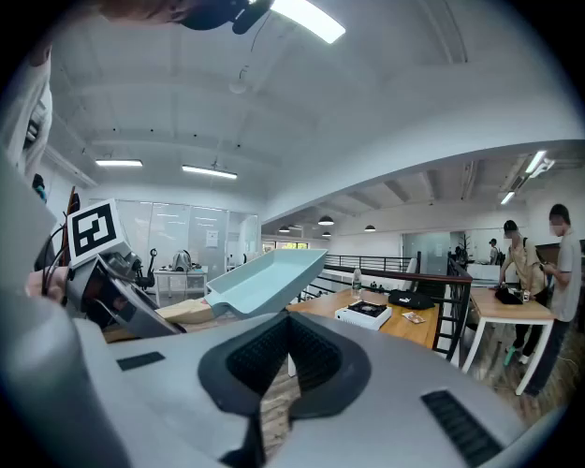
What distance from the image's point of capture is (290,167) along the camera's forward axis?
3339 millimetres

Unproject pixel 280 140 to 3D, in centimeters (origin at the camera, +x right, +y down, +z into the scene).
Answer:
(-27.6, -213.2, 291.3)

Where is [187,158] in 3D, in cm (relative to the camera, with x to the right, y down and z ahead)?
(-275.7, -201.7, 300.0)

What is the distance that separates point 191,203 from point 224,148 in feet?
5.439

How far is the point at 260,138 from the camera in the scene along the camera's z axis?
2.825 meters

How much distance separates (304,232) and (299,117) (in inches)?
214.16

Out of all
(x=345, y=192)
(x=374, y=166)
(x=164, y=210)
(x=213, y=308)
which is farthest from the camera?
(x=164, y=210)

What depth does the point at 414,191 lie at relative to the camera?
437.8cm

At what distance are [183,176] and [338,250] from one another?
753.4 centimetres

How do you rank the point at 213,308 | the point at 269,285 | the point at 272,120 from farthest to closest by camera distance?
the point at 272,120 → the point at 269,285 → the point at 213,308

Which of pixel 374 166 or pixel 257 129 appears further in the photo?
pixel 257 129

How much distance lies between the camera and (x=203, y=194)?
11.293ft

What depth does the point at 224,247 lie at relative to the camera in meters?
3.729

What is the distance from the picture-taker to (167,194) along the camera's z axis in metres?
2.916

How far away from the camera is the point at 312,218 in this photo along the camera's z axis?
740.5cm

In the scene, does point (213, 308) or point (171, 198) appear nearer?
point (213, 308)

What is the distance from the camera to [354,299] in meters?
1.185

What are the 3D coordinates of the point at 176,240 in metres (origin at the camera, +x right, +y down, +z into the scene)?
(-2.974, 0.131, 3.028)

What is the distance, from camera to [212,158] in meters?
3.159

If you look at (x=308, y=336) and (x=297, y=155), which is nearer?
(x=308, y=336)

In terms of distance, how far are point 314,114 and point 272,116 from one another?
80.0cm

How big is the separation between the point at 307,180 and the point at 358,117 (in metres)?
1.431

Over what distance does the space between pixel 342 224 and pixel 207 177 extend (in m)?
6.719
